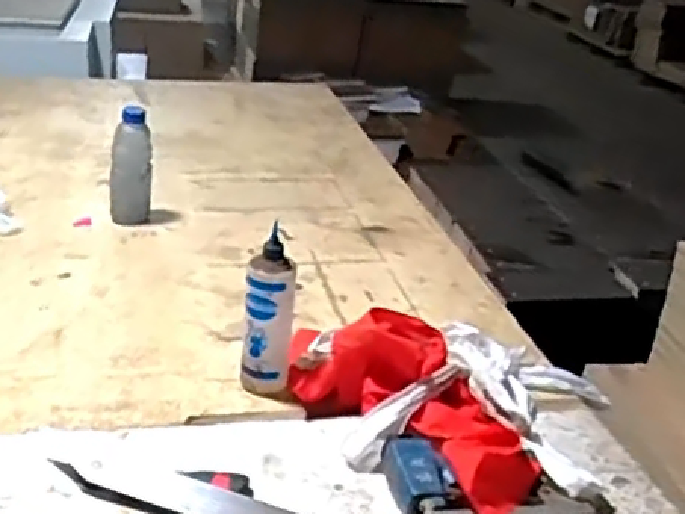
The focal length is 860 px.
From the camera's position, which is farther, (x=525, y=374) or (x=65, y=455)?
(x=525, y=374)

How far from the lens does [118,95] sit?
2.160 meters

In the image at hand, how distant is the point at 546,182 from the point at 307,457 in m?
1.493

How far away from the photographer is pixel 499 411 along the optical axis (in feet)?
3.401

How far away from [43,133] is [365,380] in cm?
118.7

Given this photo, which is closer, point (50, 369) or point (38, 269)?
point (50, 369)

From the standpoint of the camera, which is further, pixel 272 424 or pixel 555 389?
pixel 555 389

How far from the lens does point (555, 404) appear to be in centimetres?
112.4

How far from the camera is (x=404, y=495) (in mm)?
916

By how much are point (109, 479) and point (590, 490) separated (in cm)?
50.9

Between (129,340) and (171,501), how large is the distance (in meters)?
0.353

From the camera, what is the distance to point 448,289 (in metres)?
1.425

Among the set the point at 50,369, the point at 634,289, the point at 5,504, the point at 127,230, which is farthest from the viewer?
the point at 634,289

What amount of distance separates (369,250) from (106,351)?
53.0 centimetres

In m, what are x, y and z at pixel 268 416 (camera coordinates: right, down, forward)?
(-0.090, 0.194, 1.046)

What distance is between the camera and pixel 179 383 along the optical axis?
109.8 cm

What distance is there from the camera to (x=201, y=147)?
1946 mm

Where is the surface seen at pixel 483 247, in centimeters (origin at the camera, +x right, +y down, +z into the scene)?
(32.4, -2.3, 199.4)

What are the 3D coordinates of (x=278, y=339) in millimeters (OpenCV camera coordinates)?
(-78, 101, 1052)

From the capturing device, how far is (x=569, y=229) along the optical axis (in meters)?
2.143

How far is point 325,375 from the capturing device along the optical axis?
1.057 meters

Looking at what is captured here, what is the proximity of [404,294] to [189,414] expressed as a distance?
0.458 m

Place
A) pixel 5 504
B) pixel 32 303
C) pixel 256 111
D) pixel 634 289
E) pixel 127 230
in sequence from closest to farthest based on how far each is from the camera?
pixel 5 504
pixel 32 303
pixel 127 230
pixel 634 289
pixel 256 111
